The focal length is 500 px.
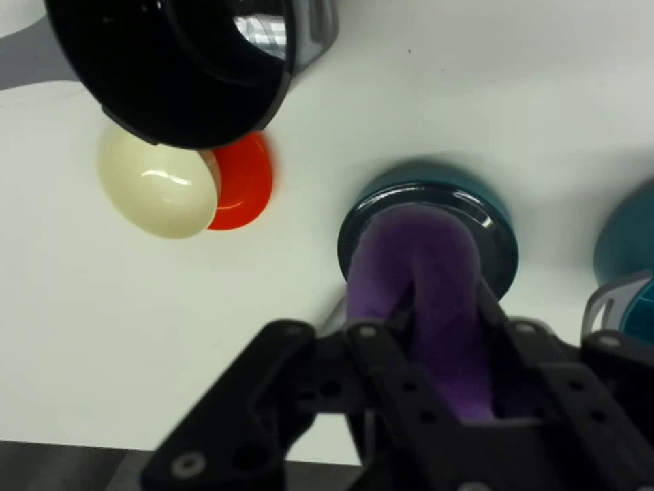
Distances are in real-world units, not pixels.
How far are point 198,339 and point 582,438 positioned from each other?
41.2 centimetres

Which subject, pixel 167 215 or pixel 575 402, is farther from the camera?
pixel 167 215

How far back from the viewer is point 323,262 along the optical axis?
37.5 cm

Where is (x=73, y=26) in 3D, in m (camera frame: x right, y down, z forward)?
(-0.117, -0.101, 0.236)

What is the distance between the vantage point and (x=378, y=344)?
116 mm

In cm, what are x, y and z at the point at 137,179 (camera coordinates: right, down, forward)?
(-12.4, -4.3, 33.2)

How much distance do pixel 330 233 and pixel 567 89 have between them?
175mm

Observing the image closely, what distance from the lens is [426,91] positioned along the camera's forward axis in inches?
11.35

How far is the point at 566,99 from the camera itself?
0.896 feet

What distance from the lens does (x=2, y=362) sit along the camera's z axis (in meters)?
0.54

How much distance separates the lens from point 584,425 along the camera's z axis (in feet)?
0.27

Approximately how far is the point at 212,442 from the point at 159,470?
0.01 meters

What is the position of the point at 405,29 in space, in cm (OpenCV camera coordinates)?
(4.3, -11.8, 27.2)

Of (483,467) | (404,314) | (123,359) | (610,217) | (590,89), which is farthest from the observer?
(123,359)

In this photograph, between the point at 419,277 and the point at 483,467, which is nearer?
the point at 483,467

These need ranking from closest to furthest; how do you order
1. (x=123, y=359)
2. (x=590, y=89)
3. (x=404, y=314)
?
(x=404, y=314), (x=590, y=89), (x=123, y=359)

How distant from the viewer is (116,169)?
12.90 inches

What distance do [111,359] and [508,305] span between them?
0.38 m

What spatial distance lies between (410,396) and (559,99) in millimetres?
240

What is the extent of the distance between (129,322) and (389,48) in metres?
0.34

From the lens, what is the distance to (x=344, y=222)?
0.32m

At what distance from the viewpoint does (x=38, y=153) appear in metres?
0.38

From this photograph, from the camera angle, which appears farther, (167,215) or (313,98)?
(167,215)
